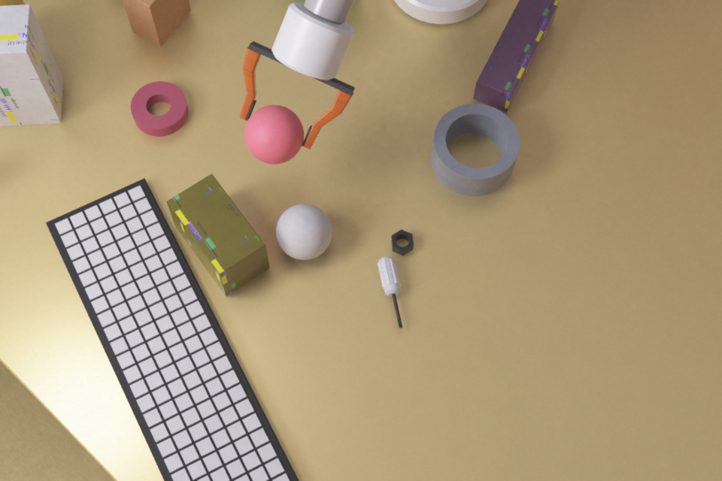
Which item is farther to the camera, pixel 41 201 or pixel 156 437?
pixel 41 201

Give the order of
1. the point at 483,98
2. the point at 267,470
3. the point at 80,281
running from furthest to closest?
1. the point at 483,98
2. the point at 80,281
3. the point at 267,470

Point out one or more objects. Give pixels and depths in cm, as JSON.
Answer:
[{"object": "ball", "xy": [274, 134], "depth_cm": 115.4}]

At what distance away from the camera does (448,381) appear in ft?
3.99

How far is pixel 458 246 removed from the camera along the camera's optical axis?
1.28 meters

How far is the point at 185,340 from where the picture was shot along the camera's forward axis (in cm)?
121.7

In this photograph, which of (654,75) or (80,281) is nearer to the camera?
(80,281)

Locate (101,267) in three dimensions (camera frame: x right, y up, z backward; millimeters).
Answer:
(-306, -32, -1249)

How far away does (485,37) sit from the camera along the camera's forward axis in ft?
4.62

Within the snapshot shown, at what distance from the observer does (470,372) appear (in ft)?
4.00

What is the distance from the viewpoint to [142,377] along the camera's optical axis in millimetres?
1198

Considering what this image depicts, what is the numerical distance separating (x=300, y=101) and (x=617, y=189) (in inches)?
16.48

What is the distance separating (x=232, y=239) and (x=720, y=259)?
58.8 cm

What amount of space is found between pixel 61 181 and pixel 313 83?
343 mm

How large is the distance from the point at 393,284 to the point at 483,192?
170 mm

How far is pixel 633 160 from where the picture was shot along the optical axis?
4.383 feet

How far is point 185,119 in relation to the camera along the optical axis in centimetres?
134.7

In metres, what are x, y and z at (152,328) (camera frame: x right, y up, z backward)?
(-0.241, -0.101, -1.219)
